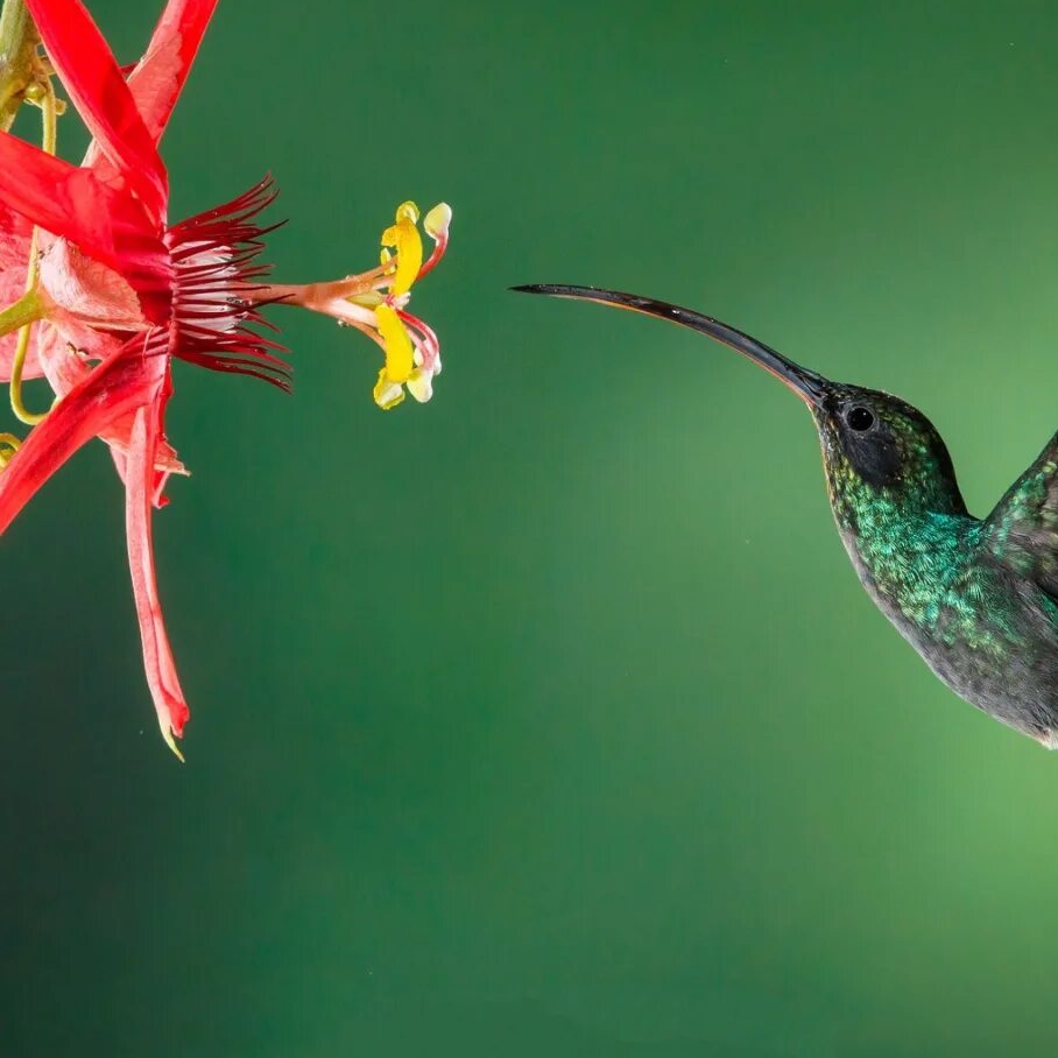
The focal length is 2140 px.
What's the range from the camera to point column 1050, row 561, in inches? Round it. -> 15 in
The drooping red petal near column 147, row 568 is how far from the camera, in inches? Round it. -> 10 in
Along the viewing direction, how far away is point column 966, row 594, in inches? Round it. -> 15 in
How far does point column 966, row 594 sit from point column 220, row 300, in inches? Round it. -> 6 in
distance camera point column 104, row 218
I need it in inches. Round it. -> 10 in
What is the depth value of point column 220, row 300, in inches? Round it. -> 11 in
